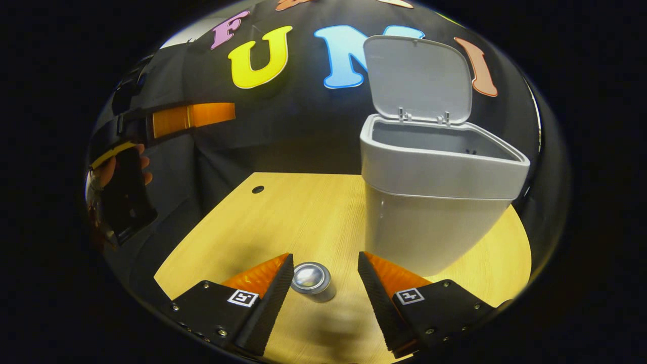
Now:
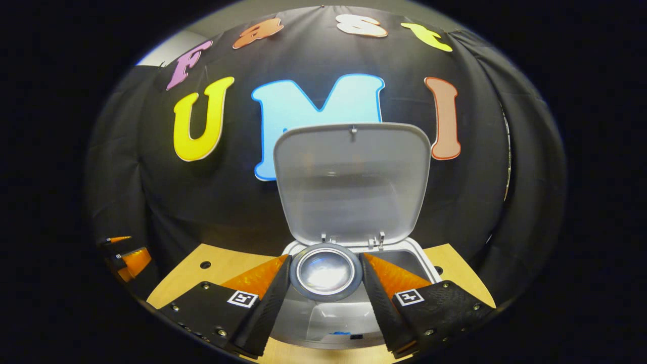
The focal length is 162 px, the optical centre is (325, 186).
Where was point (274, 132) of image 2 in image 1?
[341, 54]
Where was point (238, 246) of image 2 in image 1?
[295, 167]
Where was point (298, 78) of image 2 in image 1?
[353, 25]
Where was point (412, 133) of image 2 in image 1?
[447, 50]
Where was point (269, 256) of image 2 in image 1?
[326, 175]
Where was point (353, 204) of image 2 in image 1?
[420, 85]
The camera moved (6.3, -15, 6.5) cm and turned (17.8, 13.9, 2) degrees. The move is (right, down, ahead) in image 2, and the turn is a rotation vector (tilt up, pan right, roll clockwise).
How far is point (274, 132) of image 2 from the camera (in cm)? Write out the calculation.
Match in image 1: (341, 54)
Lens distortion: too large to triangulate
Depth by eye ≈ 36.4 cm
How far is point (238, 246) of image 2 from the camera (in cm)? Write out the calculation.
Match in image 1: (295, 167)
Lens distortion: too large to triangulate
Depth by eye ≈ 52.0 cm
